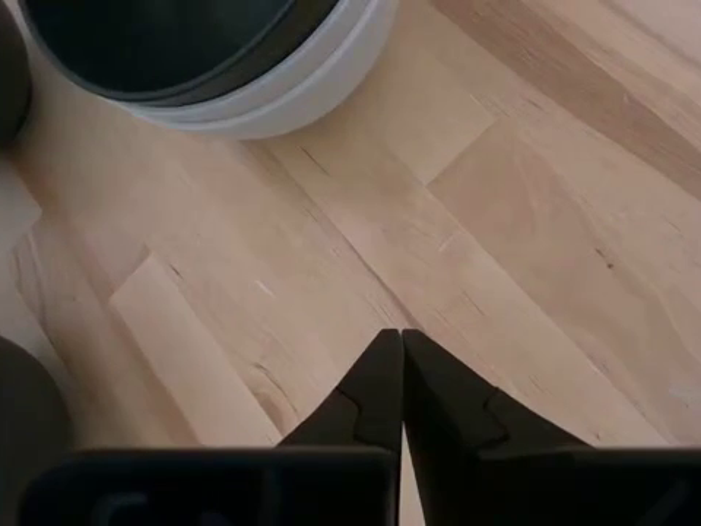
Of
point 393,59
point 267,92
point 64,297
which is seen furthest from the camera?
point 64,297

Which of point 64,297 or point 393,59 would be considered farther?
point 64,297

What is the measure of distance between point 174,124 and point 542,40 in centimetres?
17.3

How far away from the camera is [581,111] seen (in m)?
0.212

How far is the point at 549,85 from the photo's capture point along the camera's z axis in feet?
0.714

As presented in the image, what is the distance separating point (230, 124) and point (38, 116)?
0.208 m

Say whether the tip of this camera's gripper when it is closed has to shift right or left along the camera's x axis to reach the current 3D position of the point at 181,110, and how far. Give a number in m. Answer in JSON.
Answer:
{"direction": "left", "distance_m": 0.079}

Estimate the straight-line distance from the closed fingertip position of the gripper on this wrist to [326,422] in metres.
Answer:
0.048

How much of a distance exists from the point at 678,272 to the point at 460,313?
9.3cm

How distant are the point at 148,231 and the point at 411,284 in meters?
0.161

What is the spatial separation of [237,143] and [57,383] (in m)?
0.186

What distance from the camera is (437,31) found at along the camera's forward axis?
0.238 meters

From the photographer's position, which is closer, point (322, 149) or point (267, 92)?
point (267, 92)

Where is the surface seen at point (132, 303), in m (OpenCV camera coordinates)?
(-0.129, 0.024, 0.282)

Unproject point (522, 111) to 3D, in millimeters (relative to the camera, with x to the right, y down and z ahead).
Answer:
(81, -71, 221)

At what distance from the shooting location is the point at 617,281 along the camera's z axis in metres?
0.202

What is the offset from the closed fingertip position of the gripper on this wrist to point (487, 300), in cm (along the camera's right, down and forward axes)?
(5.0, -0.2, 10.9)

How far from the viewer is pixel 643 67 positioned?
20.6cm

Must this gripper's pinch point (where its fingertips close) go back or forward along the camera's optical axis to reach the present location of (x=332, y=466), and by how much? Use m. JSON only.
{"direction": "back", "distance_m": 0.074}

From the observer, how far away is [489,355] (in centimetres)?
21.5

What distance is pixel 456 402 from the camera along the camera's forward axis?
0.229ft

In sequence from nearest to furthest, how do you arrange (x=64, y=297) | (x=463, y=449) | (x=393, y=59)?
(x=463, y=449)
(x=393, y=59)
(x=64, y=297)

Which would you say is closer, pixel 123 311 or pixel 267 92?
pixel 267 92

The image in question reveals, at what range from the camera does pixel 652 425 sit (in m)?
0.193

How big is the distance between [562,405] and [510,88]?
0.485ft

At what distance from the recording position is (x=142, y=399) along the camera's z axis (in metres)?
0.274

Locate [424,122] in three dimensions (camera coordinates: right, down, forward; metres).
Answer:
(0.037, -0.070, 0.235)
